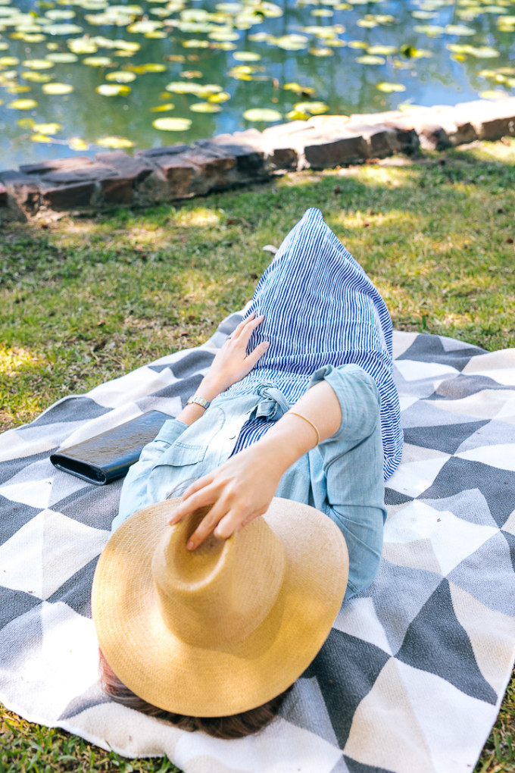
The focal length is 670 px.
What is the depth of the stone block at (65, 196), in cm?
436.3
